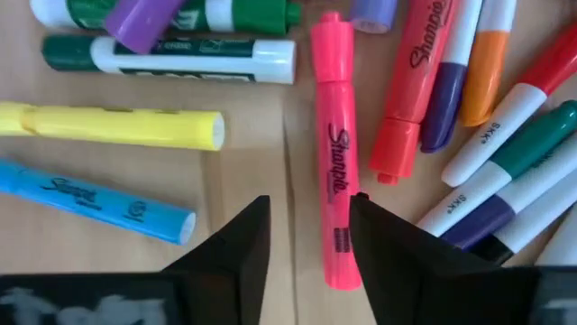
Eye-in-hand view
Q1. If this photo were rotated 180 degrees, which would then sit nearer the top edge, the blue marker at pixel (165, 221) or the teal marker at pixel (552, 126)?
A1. the blue marker

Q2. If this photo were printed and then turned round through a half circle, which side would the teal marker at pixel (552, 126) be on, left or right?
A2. left

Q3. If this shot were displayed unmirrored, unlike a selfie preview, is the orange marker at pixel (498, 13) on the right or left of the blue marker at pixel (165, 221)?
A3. right

